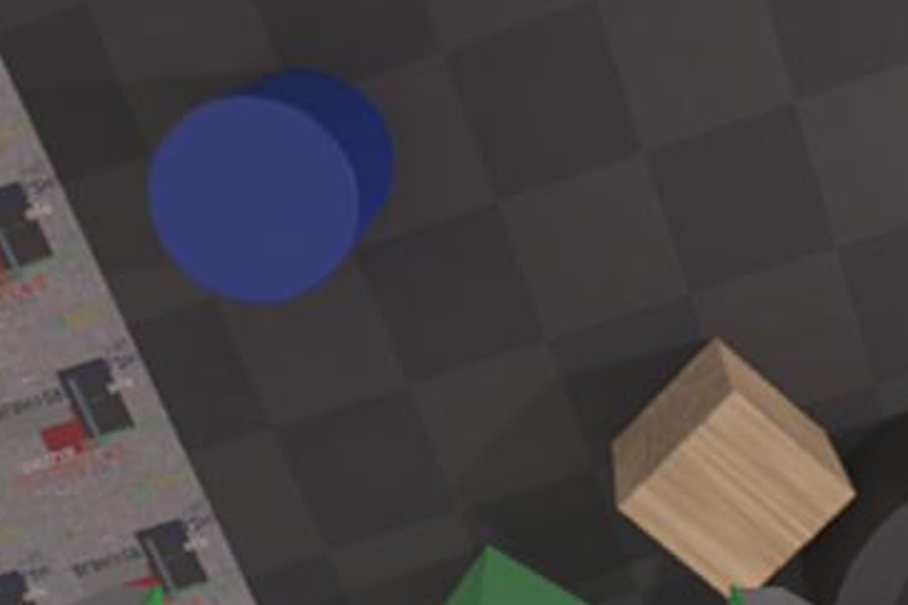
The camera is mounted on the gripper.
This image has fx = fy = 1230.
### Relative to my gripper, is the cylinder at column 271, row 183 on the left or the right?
left

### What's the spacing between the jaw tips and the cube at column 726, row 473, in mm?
approx. 169mm

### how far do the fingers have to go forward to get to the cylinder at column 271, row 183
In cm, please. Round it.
approx. 13cm

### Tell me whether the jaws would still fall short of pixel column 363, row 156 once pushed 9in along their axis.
no

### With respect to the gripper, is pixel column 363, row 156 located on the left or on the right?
left

